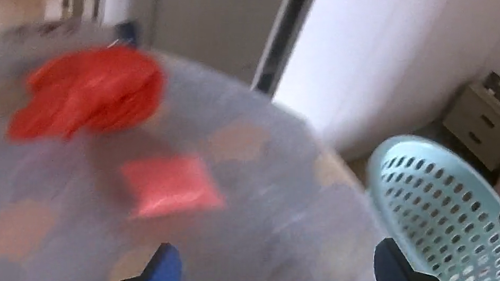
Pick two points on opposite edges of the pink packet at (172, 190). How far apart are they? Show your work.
Real size ~ 3.9 cm
Endpoints: (168, 156), (176, 213)
Size in pixels = sqrt((176 - 168)**2 + (213 - 156)**2) = 58 px
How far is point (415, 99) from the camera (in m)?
1.46
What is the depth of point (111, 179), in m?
0.20
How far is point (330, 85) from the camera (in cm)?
82.1
